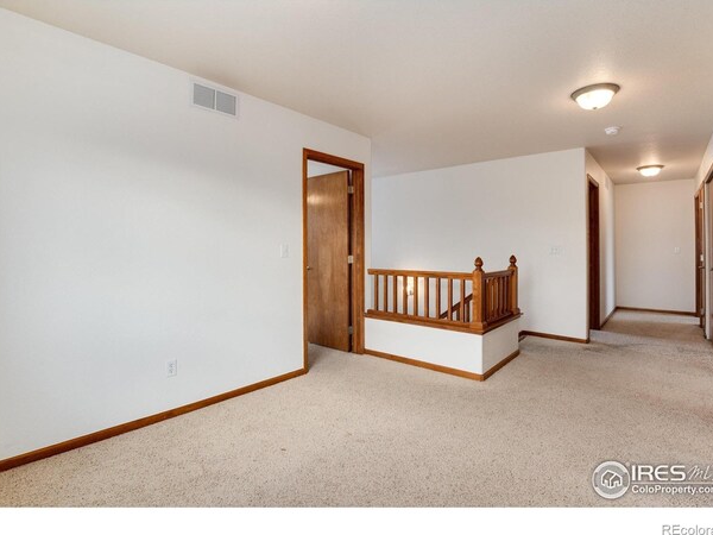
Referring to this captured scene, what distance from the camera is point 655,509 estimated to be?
1728 mm

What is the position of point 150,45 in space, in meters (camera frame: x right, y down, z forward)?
(-1.24, -1.33, 2.44)

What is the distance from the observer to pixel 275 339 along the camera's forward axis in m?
3.43

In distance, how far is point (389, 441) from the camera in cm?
237

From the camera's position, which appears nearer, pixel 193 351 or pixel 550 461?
pixel 550 461

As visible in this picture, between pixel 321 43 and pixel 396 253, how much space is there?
4370 mm

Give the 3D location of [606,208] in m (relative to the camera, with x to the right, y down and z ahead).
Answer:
(4.00, -0.94, 6.46)

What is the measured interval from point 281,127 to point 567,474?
312 centimetres

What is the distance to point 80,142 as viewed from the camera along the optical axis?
7.65ft

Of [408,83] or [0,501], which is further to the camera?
[408,83]

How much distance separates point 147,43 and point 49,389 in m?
2.06

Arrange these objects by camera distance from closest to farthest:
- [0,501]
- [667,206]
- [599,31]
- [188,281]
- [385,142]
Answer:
[0,501]
[599,31]
[188,281]
[385,142]
[667,206]

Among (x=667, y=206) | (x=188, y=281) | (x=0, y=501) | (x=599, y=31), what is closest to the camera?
(x=0, y=501)

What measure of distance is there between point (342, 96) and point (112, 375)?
2550mm

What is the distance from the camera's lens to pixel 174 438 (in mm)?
2445

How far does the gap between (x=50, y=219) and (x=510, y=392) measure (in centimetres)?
328

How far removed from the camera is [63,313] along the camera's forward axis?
227cm

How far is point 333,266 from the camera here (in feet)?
14.7

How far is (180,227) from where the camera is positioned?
109 inches

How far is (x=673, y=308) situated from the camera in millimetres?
7069

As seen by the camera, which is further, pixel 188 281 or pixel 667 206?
pixel 667 206

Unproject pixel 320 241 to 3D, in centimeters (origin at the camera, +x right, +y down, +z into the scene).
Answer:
(-41, -29, 460)

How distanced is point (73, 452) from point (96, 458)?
18cm
